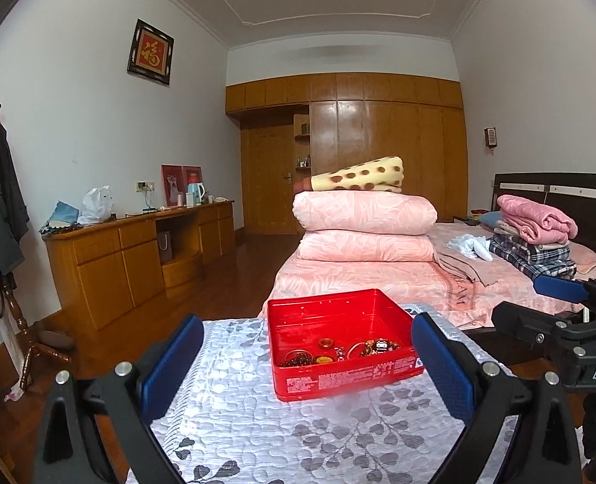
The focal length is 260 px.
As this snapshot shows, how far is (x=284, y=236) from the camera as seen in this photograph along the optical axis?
4.073 meters

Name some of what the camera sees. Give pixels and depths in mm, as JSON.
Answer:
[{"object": "red box", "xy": [348, 381], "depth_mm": 322}]

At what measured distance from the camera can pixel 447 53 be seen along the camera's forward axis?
8.837 feet

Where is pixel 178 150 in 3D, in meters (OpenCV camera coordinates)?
(-1.404, -1.062, 2.613)

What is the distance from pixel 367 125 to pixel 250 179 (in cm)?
215.8

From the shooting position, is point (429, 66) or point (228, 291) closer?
point (228, 291)

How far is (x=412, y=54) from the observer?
2.856 metres

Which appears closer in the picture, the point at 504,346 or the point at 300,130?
the point at 504,346

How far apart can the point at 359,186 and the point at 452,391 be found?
3.686 feet

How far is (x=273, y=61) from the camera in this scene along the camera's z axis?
10.883ft

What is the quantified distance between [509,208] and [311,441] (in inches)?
54.35

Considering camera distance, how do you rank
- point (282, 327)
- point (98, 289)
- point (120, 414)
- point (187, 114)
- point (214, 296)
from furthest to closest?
point (187, 114) > point (214, 296) > point (98, 289) > point (282, 327) > point (120, 414)

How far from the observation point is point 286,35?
3.111 metres

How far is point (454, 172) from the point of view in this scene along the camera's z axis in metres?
3.097

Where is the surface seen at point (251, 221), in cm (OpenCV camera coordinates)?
(-81.9, -36.3, 441.1)

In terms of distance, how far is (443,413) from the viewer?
0.251 metres

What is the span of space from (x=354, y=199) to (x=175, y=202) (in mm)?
2215

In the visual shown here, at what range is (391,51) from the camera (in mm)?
2922
